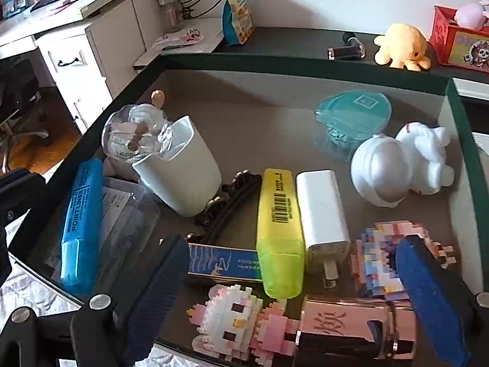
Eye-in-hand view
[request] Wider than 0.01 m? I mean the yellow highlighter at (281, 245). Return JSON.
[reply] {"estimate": true}
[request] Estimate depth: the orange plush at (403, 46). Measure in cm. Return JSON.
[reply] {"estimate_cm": 86.8}
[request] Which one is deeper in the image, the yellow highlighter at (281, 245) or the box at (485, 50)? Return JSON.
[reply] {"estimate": "box"}
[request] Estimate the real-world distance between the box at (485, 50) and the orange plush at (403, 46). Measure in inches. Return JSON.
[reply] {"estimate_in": 12.8}
